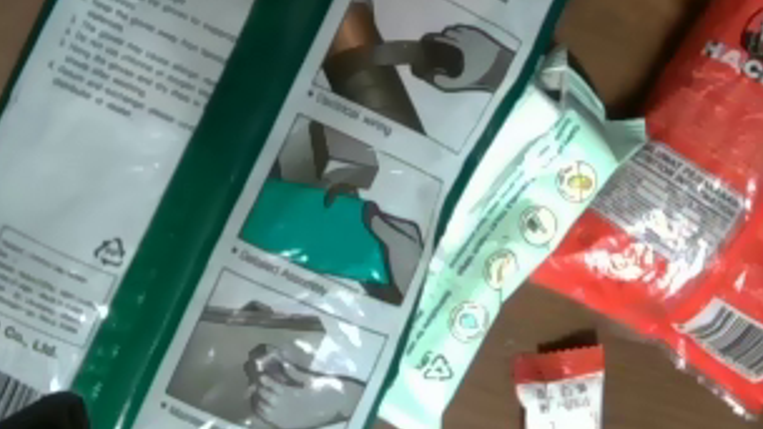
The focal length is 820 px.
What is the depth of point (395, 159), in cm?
23.1
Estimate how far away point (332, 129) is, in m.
0.229
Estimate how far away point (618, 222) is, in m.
0.265
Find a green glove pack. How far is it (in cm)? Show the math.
Pixel: (252, 129)
Edges: (20, 61), (425, 257)
Span in the image = √((425 − 20)² + (257 − 61)²) = 450 px
True span ≈ 12.6 cm
Depth = focal length × true span / span in the image = 820 × 12.6 / 450 = 23.0 cm
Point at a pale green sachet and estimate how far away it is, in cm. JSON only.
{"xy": [505, 252], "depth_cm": 25.5}
